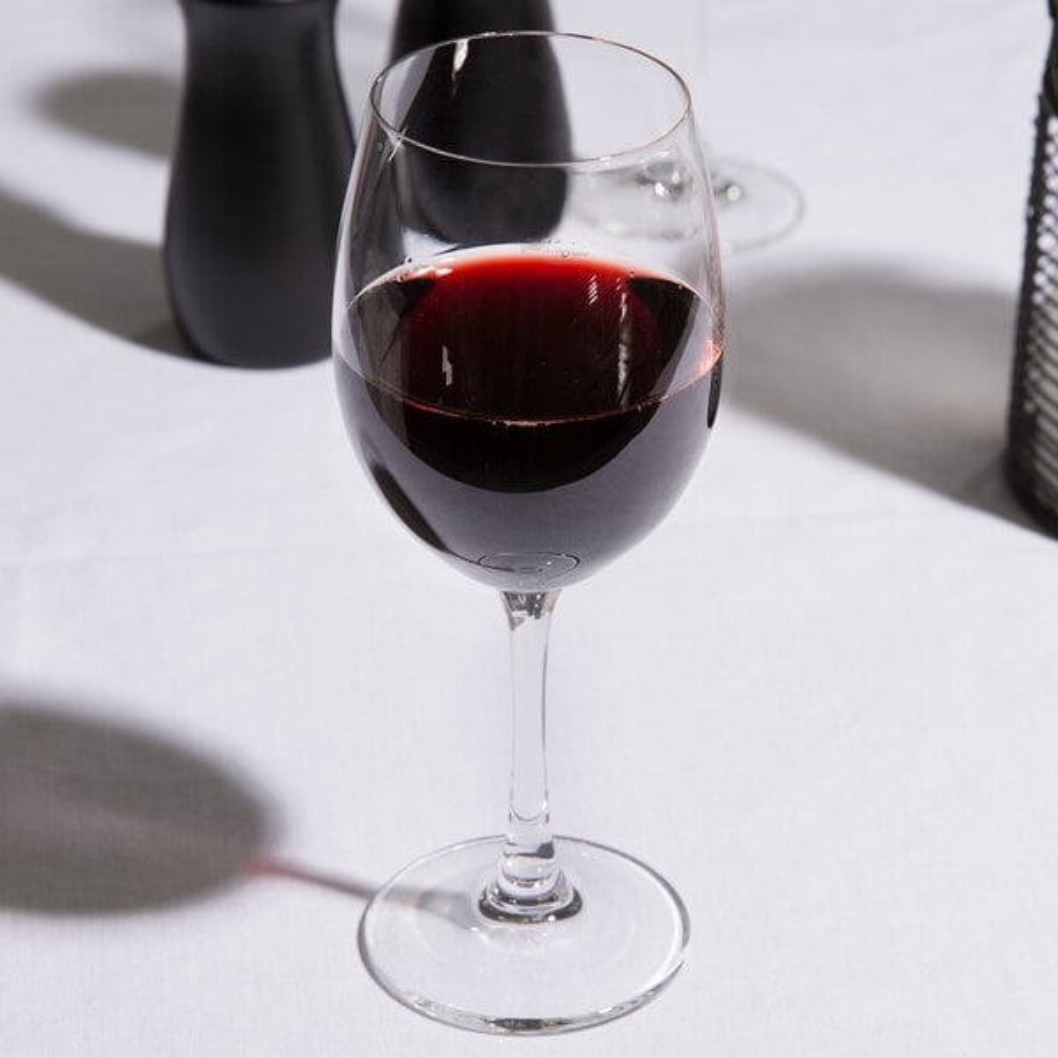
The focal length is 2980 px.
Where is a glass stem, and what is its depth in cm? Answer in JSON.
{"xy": [529, 803], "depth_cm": 68.8}
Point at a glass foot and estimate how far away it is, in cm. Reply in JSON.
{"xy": [522, 954], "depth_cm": 68.8}
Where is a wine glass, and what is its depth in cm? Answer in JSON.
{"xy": [524, 455], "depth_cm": 62.1}
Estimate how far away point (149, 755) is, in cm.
73.8
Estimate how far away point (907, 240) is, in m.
0.967
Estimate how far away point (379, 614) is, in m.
0.786
